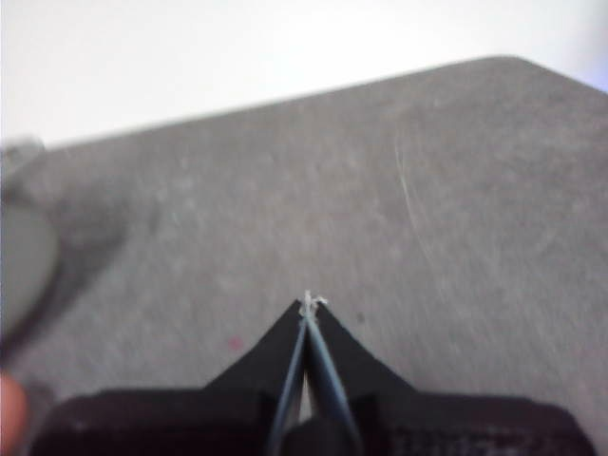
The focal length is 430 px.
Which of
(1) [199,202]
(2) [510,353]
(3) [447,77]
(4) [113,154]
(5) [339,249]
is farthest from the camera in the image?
(3) [447,77]

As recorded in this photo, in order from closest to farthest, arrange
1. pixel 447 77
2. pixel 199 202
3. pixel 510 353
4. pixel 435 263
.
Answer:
pixel 510 353 → pixel 435 263 → pixel 199 202 → pixel 447 77

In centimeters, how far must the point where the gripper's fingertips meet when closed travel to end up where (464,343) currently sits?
16.7

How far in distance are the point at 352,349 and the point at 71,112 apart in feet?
2.503

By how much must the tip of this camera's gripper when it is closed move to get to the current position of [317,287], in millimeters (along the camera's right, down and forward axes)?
(5, 21, 194)

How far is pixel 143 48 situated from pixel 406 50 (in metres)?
0.422

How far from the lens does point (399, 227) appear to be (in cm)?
37.4

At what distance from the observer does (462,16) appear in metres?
0.697

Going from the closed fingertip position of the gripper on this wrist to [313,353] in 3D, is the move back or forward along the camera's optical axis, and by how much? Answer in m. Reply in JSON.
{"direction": "back", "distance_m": 0.029}

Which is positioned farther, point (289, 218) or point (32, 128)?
point (32, 128)

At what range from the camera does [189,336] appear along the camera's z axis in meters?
0.306

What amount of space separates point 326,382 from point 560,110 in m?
0.544

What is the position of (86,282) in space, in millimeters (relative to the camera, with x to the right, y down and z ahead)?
(-199, 49, 381)

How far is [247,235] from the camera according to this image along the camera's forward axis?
403 mm

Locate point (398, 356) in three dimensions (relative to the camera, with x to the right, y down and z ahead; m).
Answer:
(0.053, 0.080, 0.264)

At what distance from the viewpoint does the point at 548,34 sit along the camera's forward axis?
720mm

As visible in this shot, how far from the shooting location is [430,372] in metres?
0.251

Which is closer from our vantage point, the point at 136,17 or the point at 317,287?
the point at 317,287

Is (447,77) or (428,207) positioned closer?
(428,207)

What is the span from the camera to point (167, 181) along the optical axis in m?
0.532

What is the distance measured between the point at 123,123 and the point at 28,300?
18.55 inches

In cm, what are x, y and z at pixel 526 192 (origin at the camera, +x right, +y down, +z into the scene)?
(19.3, -3.1, 38.6)

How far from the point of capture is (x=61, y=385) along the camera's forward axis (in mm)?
289

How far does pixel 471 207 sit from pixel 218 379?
341mm

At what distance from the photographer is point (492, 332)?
267 mm

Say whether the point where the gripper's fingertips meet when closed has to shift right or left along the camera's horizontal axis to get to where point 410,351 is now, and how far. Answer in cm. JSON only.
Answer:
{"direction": "right", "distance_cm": 6.2}

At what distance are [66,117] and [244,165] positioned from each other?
379mm
